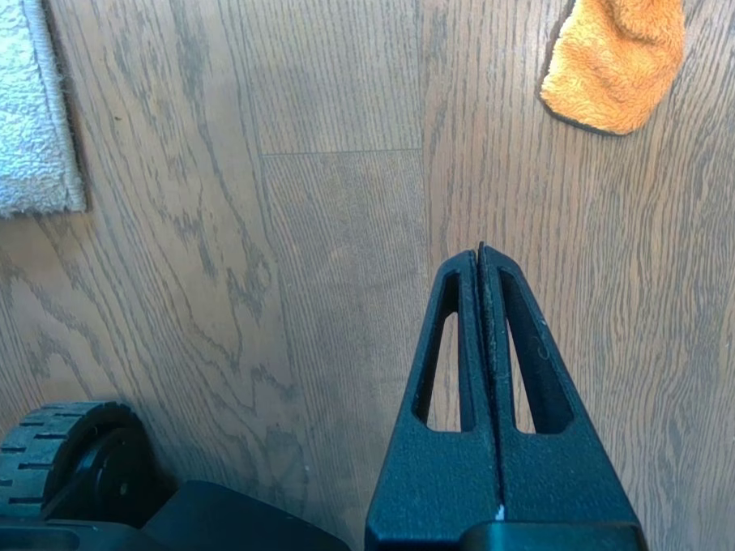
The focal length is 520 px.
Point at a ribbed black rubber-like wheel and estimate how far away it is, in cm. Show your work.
Pixel: (46, 444)
Edges: (20, 423), (68, 478)
Size in the image = √((68 - 20)² + (478 - 423)²) = 73 px
True size ≈ 5.8 cm
Distance = focal length · true size / size in the image = 520 · 5.8 / 73 = 41.3 cm
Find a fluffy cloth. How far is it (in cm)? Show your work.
Pixel: (615, 63)
Edges: (558, 36), (676, 74)
Size in the image = √((676 - 558)² + (74 - 36)²) = 124 px
True size ≈ 8.4 cm
Distance = focal length · true size / size in the image = 520 · 8.4 / 124 = 35.2 cm
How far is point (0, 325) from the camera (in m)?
0.466
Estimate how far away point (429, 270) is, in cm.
43.4
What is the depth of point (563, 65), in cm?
36.3
